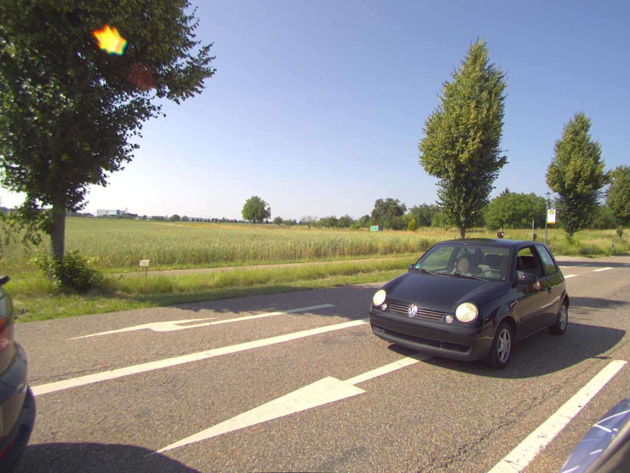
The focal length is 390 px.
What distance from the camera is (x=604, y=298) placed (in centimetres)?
970

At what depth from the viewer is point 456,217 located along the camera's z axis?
21.3 meters

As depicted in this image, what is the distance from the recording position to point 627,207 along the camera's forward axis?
1915 inches

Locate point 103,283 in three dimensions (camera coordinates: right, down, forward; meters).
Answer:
(-5.11, 1.10, 9.17)

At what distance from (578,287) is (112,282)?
12427 millimetres

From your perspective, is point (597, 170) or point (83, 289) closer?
point (83, 289)

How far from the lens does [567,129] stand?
113ft

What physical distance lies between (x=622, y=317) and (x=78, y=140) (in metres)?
10.9

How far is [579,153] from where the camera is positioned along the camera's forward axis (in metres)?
33.2

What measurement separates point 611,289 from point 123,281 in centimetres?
1284

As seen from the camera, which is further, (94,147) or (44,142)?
(94,147)

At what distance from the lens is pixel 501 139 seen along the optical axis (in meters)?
20.6

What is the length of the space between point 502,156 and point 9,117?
19667 mm

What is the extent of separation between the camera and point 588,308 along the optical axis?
27.5ft

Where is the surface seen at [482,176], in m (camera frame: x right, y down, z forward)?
(8.41, -2.89, 20.28)

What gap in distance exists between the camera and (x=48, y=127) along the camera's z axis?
24.2ft

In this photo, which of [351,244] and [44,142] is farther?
[351,244]

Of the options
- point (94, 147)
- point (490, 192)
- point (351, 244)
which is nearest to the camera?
point (94, 147)

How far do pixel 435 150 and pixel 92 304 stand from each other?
57.7ft

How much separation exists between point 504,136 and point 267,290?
55.7 ft

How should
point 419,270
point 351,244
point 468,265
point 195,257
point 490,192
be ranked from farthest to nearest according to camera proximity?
point 351,244, point 490,192, point 195,257, point 468,265, point 419,270

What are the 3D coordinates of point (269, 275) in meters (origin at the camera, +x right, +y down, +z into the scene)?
(-1.47, 1.23, 12.58)

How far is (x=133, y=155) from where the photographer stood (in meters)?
9.45
